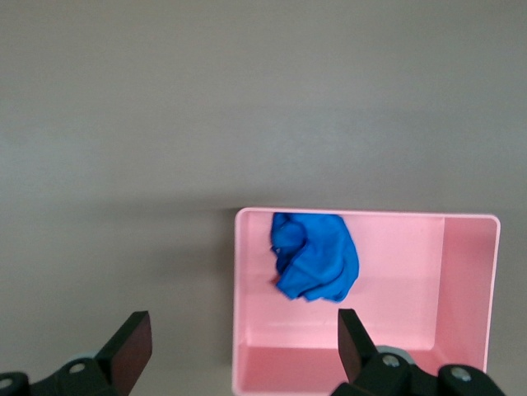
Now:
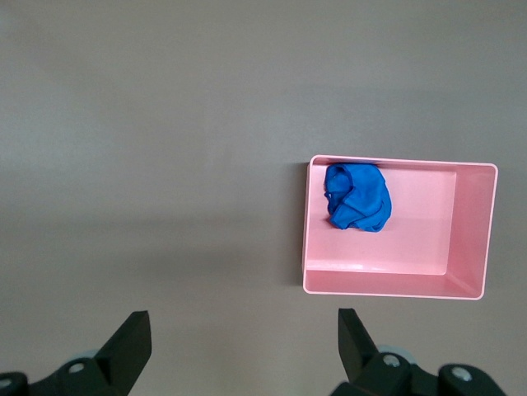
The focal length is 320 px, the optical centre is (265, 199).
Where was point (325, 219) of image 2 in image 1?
[272, 281]
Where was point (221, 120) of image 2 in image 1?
[128, 153]
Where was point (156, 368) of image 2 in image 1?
out of view
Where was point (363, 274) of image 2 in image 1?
[324, 352]
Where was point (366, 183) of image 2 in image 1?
[323, 236]
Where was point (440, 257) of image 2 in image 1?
[426, 327]
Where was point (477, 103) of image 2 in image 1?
[470, 126]
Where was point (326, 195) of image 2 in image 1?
[273, 249]
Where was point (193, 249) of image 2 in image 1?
[98, 322]
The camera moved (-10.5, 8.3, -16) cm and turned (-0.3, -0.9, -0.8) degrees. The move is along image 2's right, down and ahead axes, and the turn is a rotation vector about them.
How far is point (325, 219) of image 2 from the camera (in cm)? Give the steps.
Match in image 1: (272, 281)
Lens distortion: small
Without the rotation = (272, 281) rotated by (0.3, 0.9, 0.8) degrees = (276, 279)
Shift in y = 279 − 219 = 60 px
Pixels from centre = 279 − 199 = 80 px
Depth = (focal length × move down − pixels from centre × move ahead) / shift = (320 × 8.3 − 80 × (-16)) / 60 = (2656 − (-1280)) / 60 = 3936 / 60 = 65.6 cm
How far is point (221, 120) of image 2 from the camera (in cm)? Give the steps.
Match in image 1: (128, 153)
Lens distortion: small
Without the rotation = (128, 153) rotated by (0.3, 0.9, 0.8) degrees = (134, 150)
Shift in x = 134 − 221 = -87 px
Pixels from centre = 134 − 265 = -131 px
Depth = (focal length × move right − pixels from centre × move ahead) / shift = (320 × (-10.5) − (-131) × (-16)) / (-87) = (-3360 − 2096) / (-87) = -5456 / (-87) = 62.7 cm
